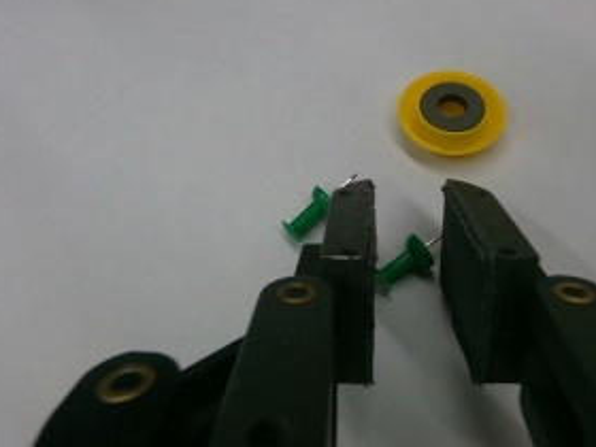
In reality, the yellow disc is 2.9 cm wide.
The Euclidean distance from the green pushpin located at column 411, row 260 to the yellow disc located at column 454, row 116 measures 4.3 cm.
